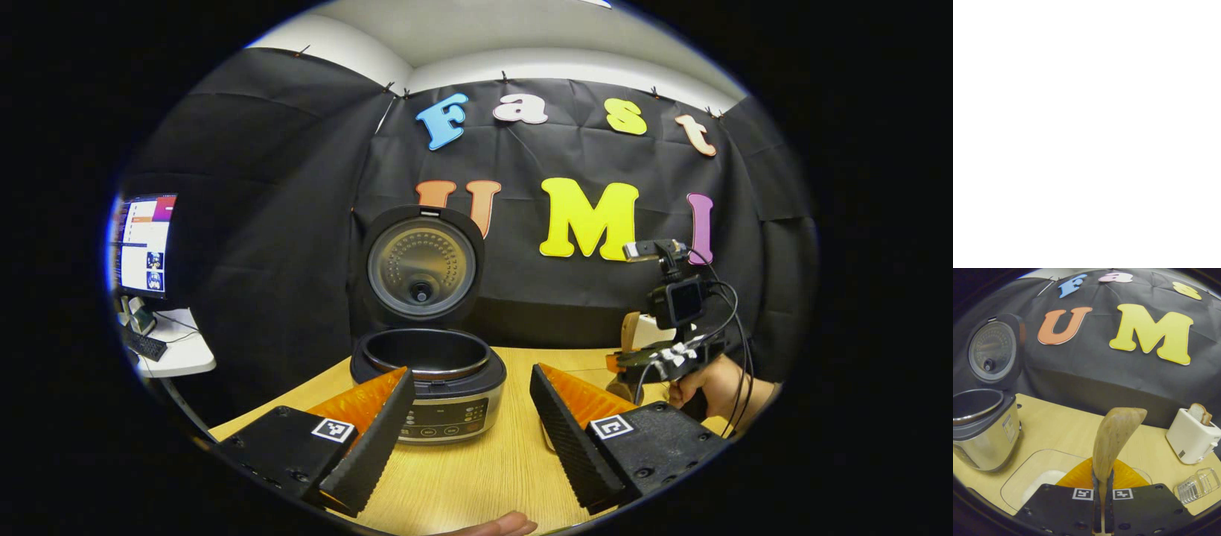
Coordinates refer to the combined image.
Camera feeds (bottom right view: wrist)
camera range to the wooden spoon seen at (1113,435):
0.084 m
depth to the table seen at (1057,428):
0.426 m
depth of the white toaster seen at (1193,439):
0.251 m
the spot at (1049,334) z distance from camera:
0.576 m
3D dist the white toaster seen at (1193,439) to the table seen at (1057,428):
0.466 m
viewer distance to the spot at (1074,416):
0.535 m
